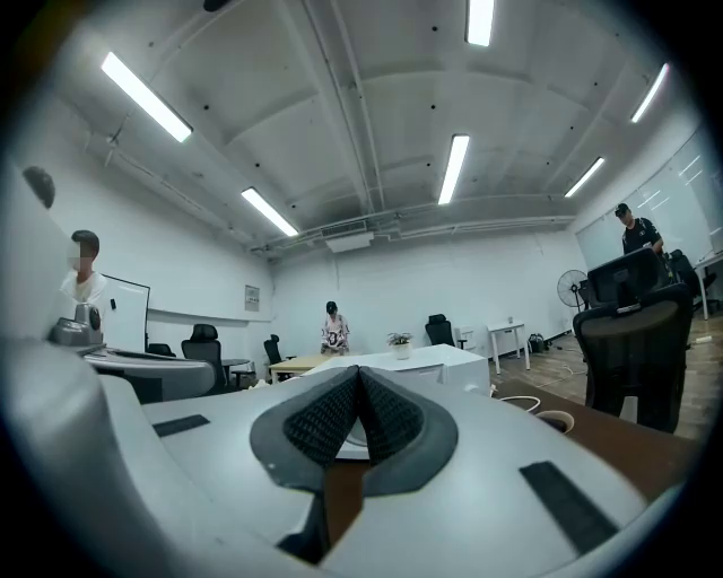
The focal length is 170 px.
Which one is more in the foreground, pixel (299, 313) or pixel (349, 186)?
Answer: Pixel (349, 186).
Determine the distance from pixel (307, 194) to pixel (452, 312).
Answer: ~11.7 feet.
Report the point-to-point distance between pixel (485, 301) and pixel (496, 264).
Answer: ~2.9 feet.
How far is pixel (307, 194) from me, looking through this camera?
Answer: ~9.3 feet.
What's the distance from my viewpoint to pixel (244, 325)?
Answer: ~10.5 feet.
Say how far pixel (244, 325) is from pixel (299, 313).
Answer: ~4.2 feet.
distance camera pixel (485, 301)
Answer: ~9.9 feet.
